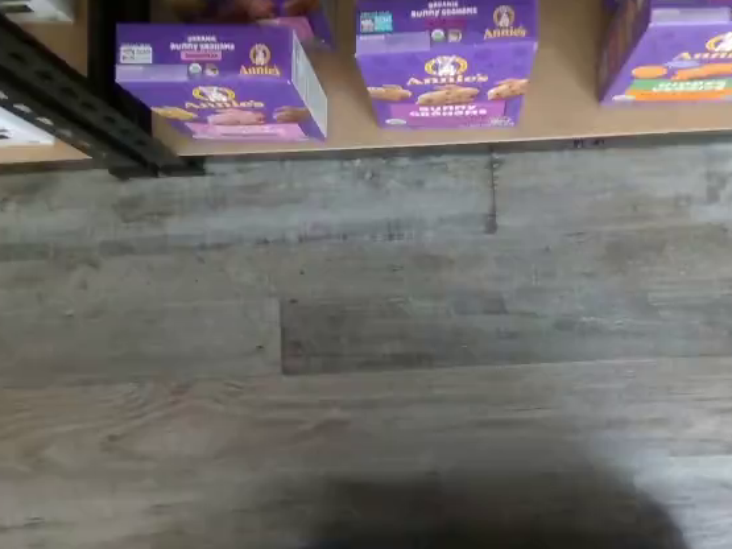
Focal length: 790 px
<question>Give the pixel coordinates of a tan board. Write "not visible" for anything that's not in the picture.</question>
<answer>(569, 100)</answer>
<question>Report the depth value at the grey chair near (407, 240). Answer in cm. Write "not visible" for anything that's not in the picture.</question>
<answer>not visible</answer>
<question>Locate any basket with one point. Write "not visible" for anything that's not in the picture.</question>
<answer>not visible</answer>
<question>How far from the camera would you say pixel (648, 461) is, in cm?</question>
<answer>80.6 centimetres.</answer>
